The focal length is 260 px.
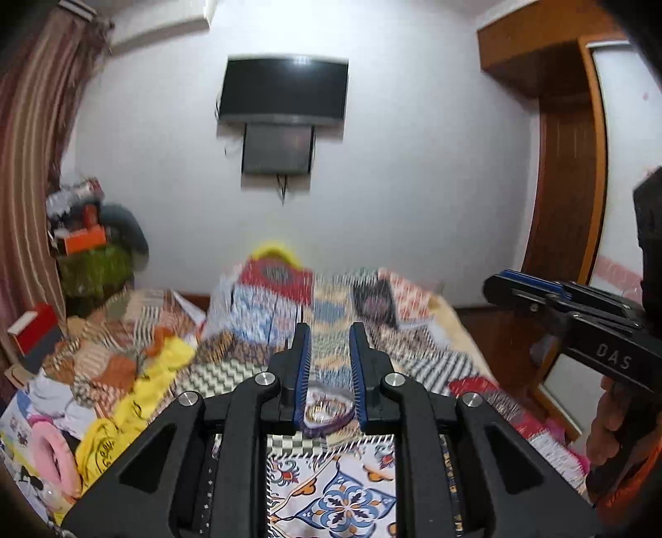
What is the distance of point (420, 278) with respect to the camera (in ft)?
5.83

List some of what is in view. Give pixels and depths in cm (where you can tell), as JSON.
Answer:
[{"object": "bed", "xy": [418, 331], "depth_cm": 74.1}, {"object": "TV", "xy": [283, 91], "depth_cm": 116.2}, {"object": "wooden wardrobe", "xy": [566, 166]}, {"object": "purple-rimmed round jewelry tray", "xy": [327, 415], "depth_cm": 34.3}]

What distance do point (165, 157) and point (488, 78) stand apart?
2.40 m

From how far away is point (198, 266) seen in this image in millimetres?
1496

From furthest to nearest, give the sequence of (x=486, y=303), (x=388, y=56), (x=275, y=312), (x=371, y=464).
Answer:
(x=486, y=303) > (x=388, y=56) > (x=275, y=312) > (x=371, y=464)

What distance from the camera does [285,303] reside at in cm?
73.4

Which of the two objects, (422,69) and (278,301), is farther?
(422,69)

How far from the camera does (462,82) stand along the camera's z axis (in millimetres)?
1304

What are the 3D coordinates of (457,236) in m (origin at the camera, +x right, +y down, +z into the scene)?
(0.923, -0.223, 1.705)

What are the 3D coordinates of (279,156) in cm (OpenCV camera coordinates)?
(-28.7, -60.9, 128.8)

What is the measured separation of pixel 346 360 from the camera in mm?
496

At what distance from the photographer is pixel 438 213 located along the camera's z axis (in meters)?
1.62

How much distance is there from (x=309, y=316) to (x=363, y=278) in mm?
288

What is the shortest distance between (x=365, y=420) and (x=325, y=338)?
58.5 centimetres

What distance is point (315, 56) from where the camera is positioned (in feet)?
3.67

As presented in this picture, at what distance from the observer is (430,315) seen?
0.80 meters

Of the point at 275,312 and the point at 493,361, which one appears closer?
the point at 275,312

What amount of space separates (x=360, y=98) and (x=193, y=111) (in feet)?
3.35
